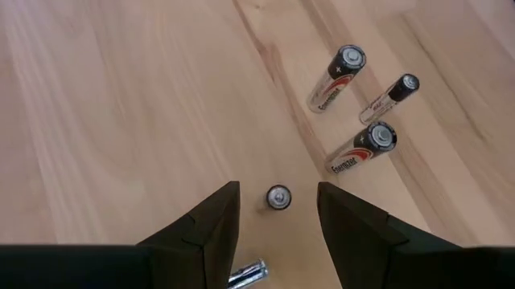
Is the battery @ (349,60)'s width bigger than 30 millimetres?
nope
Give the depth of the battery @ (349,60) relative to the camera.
12.1 centimetres
